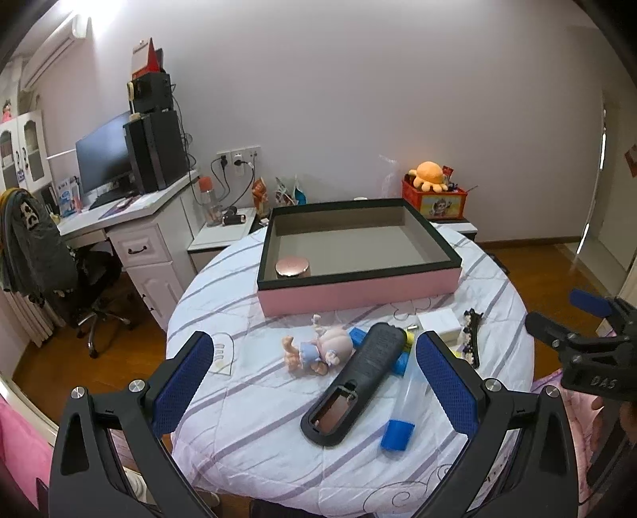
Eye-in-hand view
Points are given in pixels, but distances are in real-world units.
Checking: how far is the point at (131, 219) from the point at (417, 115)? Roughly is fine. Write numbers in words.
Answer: fifty-nine inches
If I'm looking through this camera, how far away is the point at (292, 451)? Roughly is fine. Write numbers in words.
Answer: seven inches
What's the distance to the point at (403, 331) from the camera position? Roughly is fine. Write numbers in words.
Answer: ten inches
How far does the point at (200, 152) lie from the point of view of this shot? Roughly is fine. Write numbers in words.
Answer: forty-six inches
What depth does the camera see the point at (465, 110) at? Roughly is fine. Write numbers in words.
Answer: forty-one inches
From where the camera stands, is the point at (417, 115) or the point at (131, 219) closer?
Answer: the point at (131, 219)
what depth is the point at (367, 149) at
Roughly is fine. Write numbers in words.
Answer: forty-seven inches
